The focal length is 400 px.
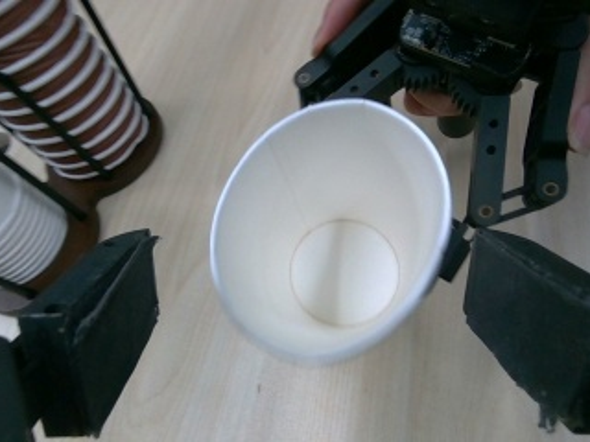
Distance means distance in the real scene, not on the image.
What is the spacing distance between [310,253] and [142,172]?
21.4cm

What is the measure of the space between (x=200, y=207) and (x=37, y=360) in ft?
0.774

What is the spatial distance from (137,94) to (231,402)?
0.791 ft

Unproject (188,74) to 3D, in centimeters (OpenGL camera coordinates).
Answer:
(-10.0, 13.8, -37.0)

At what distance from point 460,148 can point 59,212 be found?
0.290 meters

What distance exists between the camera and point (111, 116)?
28.6cm

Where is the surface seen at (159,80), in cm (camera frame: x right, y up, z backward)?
(-13.0, 13.5, -37.7)

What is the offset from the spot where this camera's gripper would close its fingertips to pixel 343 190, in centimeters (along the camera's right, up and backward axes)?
(1.2, 1.8, -3.7)

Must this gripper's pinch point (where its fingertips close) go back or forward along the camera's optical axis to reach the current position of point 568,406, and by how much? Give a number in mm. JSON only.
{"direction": "back", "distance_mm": 45}

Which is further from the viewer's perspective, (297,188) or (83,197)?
(83,197)

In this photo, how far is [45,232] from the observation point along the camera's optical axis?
27.0cm

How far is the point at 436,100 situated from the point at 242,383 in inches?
7.04

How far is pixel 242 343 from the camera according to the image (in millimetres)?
236

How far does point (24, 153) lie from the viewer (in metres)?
0.366

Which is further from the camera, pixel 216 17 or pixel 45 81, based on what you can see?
pixel 216 17

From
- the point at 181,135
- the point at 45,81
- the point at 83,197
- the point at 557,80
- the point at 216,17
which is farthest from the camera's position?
the point at 216,17

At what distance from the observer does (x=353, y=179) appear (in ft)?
0.478

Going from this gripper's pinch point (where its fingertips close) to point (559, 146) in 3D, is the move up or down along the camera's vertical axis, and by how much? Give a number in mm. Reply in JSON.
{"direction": "up", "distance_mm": 33}

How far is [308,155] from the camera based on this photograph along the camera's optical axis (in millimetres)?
142

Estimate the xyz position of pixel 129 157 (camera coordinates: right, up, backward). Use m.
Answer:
(-0.132, 0.051, -0.314)

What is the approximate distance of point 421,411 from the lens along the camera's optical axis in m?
0.201

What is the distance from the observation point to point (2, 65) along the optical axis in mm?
222

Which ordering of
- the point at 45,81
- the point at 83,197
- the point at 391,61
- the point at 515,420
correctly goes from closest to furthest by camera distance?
1. the point at 391,61
2. the point at 515,420
3. the point at 45,81
4. the point at 83,197

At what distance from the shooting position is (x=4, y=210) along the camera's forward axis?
0.243 m

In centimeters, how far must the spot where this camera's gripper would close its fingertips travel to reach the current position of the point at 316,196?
4.2

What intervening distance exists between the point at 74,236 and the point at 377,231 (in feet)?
0.776

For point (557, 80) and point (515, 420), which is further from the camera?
point (515, 420)
